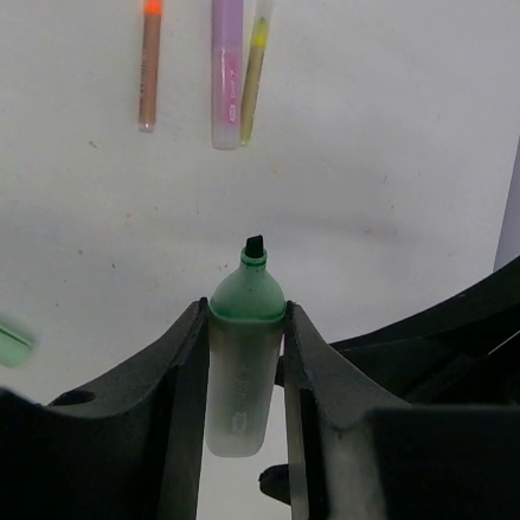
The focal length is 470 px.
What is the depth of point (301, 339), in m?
0.109
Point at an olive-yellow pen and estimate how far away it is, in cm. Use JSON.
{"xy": [256, 70], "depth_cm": 38.4}
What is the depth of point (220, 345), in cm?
14.3
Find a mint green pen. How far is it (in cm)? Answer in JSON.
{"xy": [244, 363], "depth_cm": 14.7}
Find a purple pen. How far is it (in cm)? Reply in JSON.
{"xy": [229, 68], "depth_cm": 35.9}
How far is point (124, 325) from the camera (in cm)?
35.6
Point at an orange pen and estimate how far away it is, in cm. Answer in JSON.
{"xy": [148, 53], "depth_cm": 32.8}
